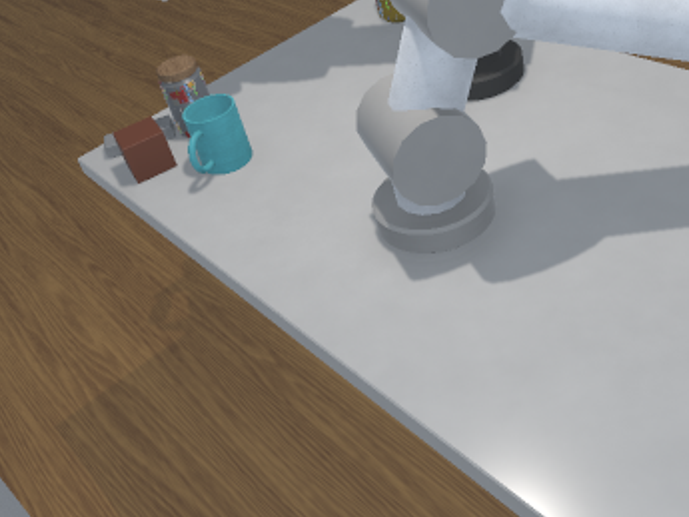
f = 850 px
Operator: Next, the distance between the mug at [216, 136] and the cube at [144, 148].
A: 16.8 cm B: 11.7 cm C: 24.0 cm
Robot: B
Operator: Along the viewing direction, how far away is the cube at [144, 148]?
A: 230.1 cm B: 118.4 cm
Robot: B
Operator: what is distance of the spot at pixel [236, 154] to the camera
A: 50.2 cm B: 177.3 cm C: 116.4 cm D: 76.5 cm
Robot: C
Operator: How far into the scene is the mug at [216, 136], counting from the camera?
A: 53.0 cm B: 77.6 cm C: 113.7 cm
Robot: C
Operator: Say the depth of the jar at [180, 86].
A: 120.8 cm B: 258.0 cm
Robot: A
